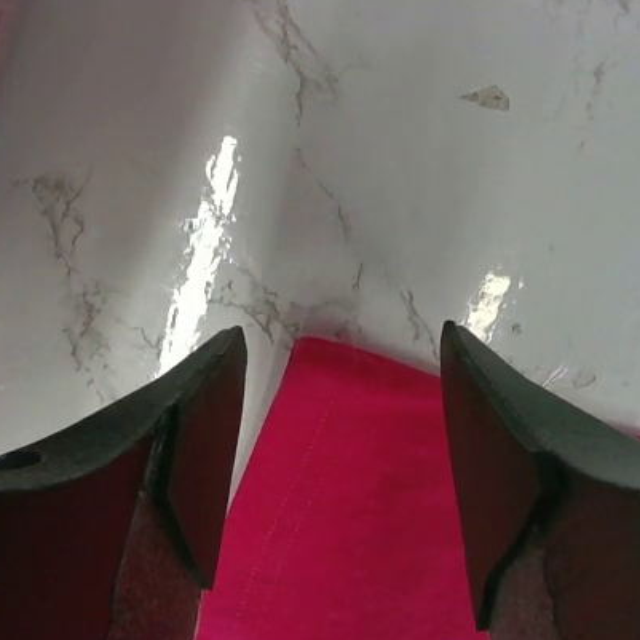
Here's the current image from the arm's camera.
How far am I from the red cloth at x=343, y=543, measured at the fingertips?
About 7.7cm
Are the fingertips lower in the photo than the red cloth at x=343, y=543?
No
